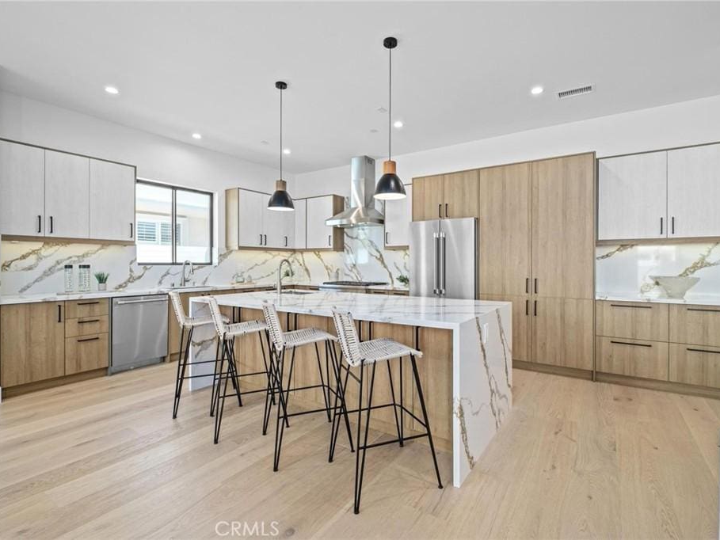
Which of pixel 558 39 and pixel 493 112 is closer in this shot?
pixel 558 39

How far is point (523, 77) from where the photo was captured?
10.6 ft

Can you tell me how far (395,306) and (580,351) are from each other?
93.9 inches

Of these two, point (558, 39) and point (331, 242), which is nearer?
point (558, 39)

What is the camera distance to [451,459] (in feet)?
7.40

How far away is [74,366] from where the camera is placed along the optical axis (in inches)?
151

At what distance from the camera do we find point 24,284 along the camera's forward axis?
394 cm

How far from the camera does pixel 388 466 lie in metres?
2.18

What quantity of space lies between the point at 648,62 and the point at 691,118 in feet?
3.95

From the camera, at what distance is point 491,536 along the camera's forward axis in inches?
63.5

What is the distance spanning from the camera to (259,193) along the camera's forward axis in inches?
237

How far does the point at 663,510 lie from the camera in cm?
173

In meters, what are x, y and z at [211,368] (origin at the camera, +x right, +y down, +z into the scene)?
(-1.46, 0.97, 3.68)

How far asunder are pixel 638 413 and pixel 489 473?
169cm

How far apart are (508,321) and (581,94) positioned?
2.45 m

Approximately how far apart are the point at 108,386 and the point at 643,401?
502cm

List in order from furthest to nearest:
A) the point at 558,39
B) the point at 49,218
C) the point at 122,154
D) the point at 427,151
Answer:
the point at 427,151 > the point at 122,154 > the point at 49,218 > the point at 558,39

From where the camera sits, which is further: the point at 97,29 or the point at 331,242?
the point at 331,242

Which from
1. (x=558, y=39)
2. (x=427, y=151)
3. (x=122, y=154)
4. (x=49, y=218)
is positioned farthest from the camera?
(x=427, y=151)

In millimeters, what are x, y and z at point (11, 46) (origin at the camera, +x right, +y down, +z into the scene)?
(-2690, -1732, 2954)

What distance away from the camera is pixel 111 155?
14.8 feet

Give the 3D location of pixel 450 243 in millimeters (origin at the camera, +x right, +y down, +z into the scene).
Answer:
(1146, -334, 4573)

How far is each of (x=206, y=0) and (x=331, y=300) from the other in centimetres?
220
